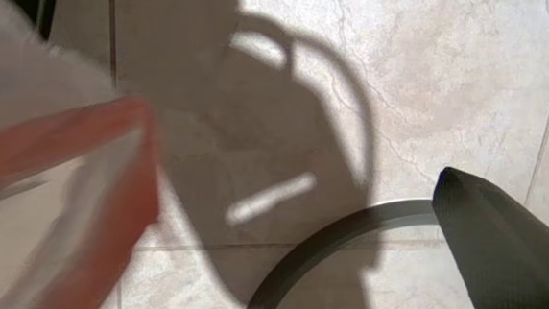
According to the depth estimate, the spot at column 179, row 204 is 435 mm from the camera.
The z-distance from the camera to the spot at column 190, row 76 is 405 mm.
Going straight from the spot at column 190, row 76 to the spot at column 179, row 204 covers 92 mm.
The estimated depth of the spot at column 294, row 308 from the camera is 486 mm.
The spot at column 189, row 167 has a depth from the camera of 427 mm.
